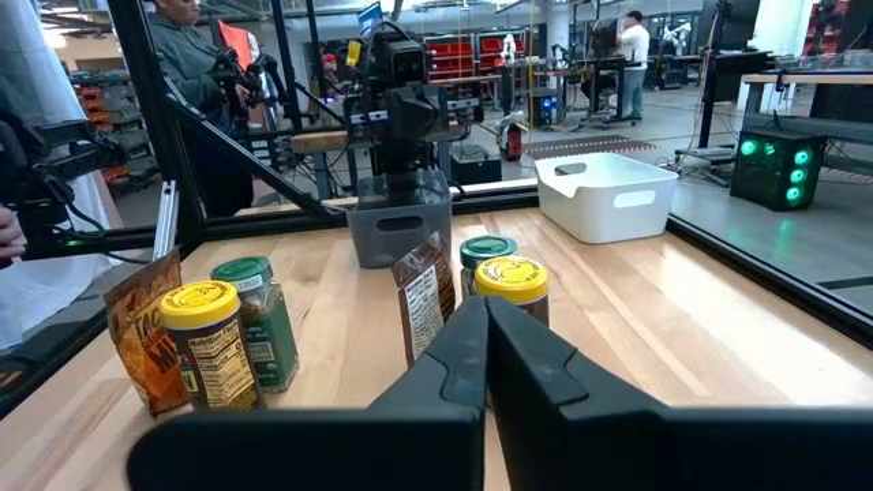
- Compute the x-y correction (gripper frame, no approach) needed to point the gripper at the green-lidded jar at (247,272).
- Go 152 millimetres to the left and 79 millimetres down.
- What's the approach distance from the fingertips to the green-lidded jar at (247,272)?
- About 210 millimetres.
